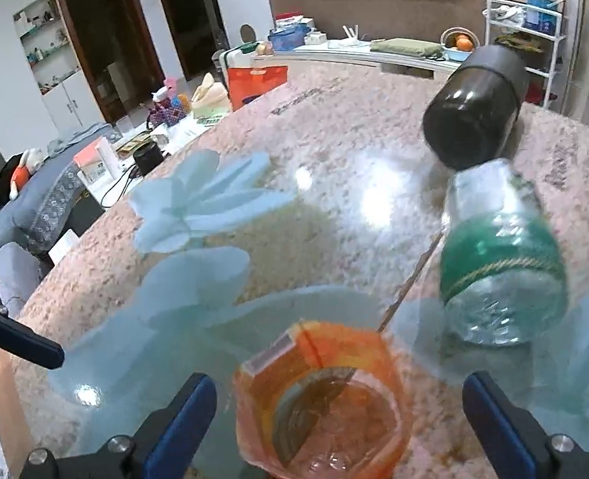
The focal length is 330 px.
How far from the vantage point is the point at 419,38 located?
63.74 inches

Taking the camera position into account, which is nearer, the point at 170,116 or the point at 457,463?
the point at 457,463

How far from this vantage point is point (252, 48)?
239.7 centimetres

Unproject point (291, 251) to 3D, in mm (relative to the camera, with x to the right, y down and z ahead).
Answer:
(-2, 8, 218)

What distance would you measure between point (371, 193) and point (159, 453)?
0.713 ft

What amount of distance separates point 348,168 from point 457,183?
0.405 ft

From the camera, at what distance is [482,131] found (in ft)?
0.653

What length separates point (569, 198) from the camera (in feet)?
0.642

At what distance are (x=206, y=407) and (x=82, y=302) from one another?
21.1 centimetres

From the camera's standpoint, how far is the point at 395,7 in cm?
156.9

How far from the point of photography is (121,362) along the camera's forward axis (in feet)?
0.617

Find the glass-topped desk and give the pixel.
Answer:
(338, 200)

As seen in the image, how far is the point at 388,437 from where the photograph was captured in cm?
12.3

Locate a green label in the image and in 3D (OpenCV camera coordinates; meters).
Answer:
[501, 264], at (0.077, 0.007, 0.105)

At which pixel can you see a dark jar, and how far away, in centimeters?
(474, 106), 20.0 centimeters

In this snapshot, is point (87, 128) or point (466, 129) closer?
point (466, 129)

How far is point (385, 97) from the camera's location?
14.36 inches

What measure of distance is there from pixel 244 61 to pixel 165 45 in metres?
1.837

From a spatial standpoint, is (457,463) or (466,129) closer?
(457,463)

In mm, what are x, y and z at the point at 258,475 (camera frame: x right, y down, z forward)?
(-21, 109, 124)
